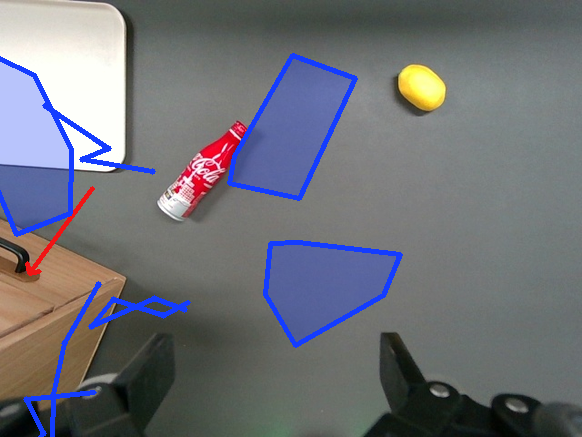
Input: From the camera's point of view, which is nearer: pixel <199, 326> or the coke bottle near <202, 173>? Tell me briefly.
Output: The coke bottle near <202, 173>, by the look of it.
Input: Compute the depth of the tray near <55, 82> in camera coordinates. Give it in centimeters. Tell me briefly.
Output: It's about 58.0 cm away.
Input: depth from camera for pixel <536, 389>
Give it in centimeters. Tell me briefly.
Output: About 63.0 cm from the camera.
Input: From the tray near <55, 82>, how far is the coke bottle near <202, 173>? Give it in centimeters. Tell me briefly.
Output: Looks like 30.6 cm.
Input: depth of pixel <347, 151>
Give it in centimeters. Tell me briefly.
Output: Approximately 58.8 cm.
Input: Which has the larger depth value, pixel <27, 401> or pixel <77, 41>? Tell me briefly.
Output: Pixel <77, 41> is further.
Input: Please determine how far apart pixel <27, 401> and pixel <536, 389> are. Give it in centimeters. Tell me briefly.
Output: roughly 78.3 cm
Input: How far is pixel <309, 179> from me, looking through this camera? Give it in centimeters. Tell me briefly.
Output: Roughly 59.4 cm from the viewpoint.
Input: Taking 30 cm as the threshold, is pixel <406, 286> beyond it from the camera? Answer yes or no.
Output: Yes
